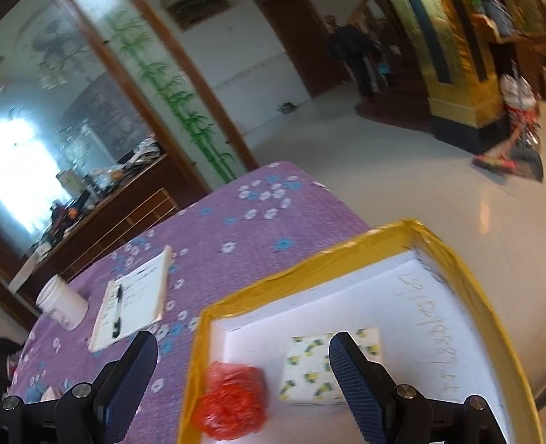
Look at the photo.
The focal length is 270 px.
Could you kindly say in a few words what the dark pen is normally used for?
Writing or drawing
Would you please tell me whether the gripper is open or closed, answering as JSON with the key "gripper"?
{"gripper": "open"}
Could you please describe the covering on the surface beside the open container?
It is a purple covering with a floral pattern.
What depth does the camera see the tablecloth located at (256, 230) at?
42.0 centimetres
Between the surface at (394, 106) and the floor located at (401, 167), what's closest to the camera?
the floor located at (401, 167)
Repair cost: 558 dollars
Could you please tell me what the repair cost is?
The repair cost is 558 dollars.
